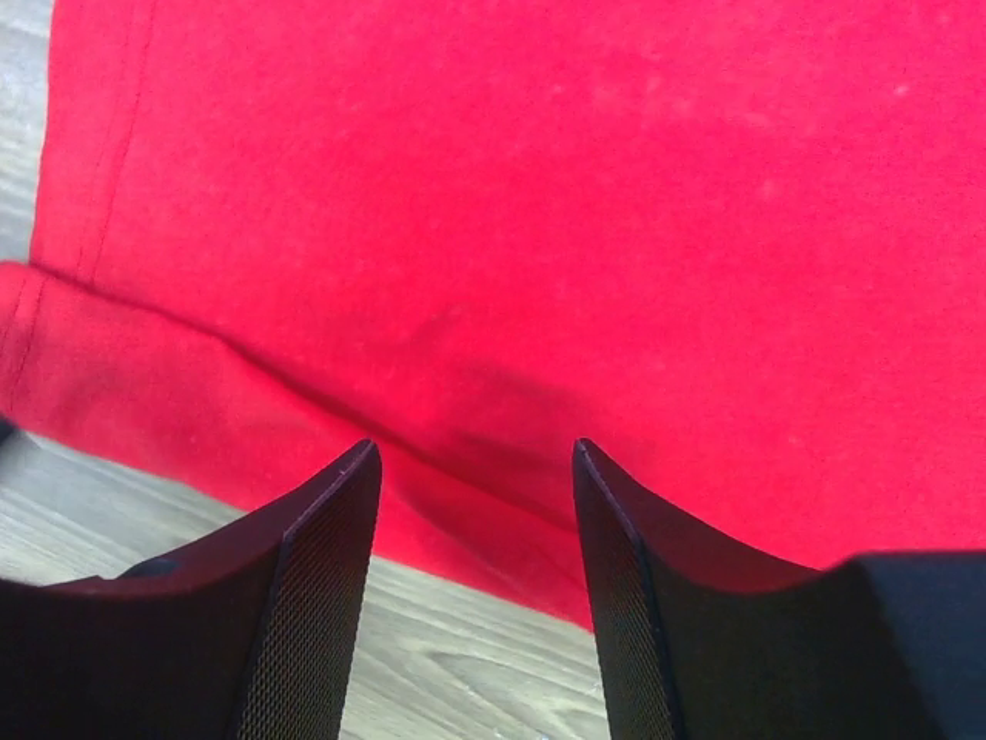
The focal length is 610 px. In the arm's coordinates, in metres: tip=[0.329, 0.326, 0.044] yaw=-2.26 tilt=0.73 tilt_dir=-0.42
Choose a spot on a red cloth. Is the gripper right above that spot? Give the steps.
Red cloth: pixel (470, 235)
Going straight down, the gripper lands at: (497, 426)
Offset right in the image ≈ -0.006 m
Offset up in the image ≈ 0.053 m
Image right, in the arm's axes = (cos(yaw), sin(yaw)) = (cos(-2.26), sin(-2.26)) = (-0.636, -0.772)
Image up, in the arm's axes = (-sin(yaw), cos(yaw)) = (0.772, -0.636)
Move = offset right × image right + offset up × image up = -0.006 × (-0.636, -0.772) + 0.053 × (0.772, -0.636) = (0.045, -0.029) m
Goal = tip + move = (0.329, 0.326) + (0.045, -0.029) = (0.374, 0.297) m
Length of the move = √(0.045² + (-0.029)²) = 0.054 m
Lined up (within 0.02 m)? 0.054 ≥ 0.02, so no
